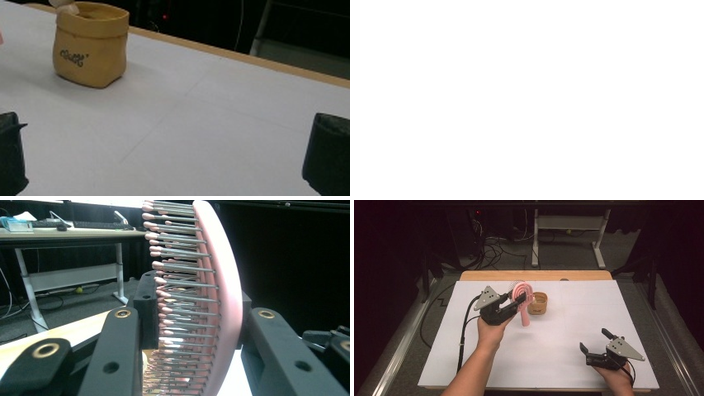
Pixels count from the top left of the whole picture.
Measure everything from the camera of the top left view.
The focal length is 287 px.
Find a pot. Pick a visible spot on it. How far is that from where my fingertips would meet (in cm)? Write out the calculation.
Where the fingertips would meet: pixel (161, 131), depth ≈ 11.2 cm
Pot: pixel (91, 45), depth ≈ 29.2 cm
Forward = object depth − fingertip depth = 29.2 − 11.2 = 18.0 cm
Right of the fingertips ≈ -5.7 cm
Down from the fingertips ≈ -7.7 cm
Total distance = √(forward² + right² + down²) = √(18.0² + (-5.7)² + (-7.7)²) = 20.4 cm
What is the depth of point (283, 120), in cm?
29.1
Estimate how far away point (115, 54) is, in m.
0.309
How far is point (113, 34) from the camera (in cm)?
29.4
